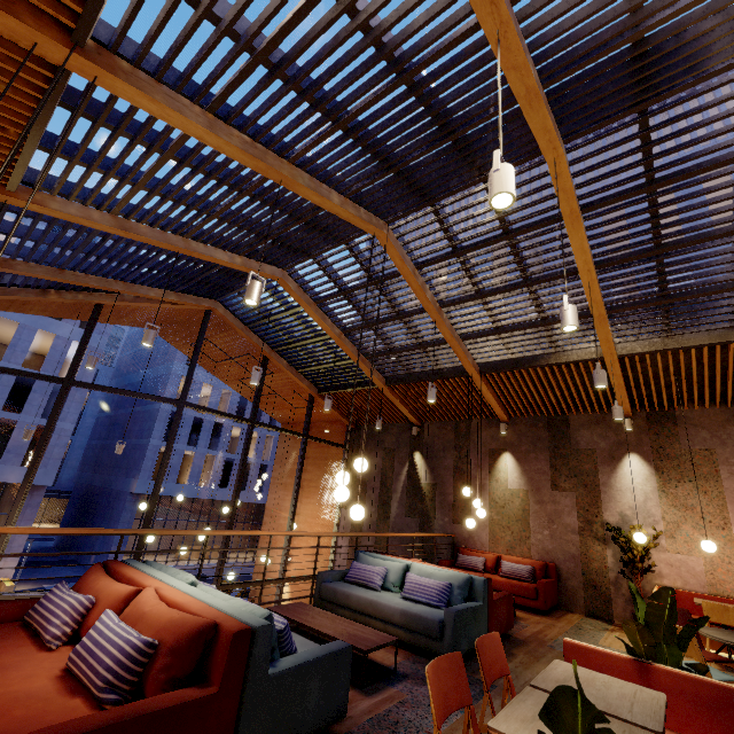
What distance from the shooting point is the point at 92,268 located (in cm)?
709

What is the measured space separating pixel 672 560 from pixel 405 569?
5412 mm

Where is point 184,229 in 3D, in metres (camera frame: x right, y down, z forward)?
(-2.95, -2.21, 5.93)

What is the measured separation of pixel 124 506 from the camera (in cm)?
2873

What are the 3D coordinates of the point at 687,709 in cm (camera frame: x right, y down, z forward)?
(222, 237, 254)

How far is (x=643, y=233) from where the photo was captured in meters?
5.15

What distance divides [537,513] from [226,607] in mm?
8021

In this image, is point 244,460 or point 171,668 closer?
point 171,668

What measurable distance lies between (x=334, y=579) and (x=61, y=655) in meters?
3.92

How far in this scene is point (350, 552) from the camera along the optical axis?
37.6ft

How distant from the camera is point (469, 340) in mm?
7945

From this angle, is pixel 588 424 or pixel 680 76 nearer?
pixel 680 76

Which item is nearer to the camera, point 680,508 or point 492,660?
point 492,660

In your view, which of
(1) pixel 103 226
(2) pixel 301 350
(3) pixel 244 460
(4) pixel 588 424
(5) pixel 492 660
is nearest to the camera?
(5) pixel 492 660

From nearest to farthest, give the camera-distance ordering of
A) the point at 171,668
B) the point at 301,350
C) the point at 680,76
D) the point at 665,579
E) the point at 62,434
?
the point at 171,668 → the point at 680,76 → the point at 665,579 → the point at 301,350 → the point at 62,434

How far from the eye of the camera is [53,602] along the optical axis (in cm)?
288

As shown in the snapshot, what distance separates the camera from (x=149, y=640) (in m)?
2.21

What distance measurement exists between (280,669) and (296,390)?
10377mm

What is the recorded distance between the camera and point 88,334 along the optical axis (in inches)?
323

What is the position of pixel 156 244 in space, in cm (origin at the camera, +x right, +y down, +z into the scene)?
(-341, -198, 594)

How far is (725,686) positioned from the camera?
8.12ft

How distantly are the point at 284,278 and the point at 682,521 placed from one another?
9.28 meters

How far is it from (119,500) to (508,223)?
3511 cm
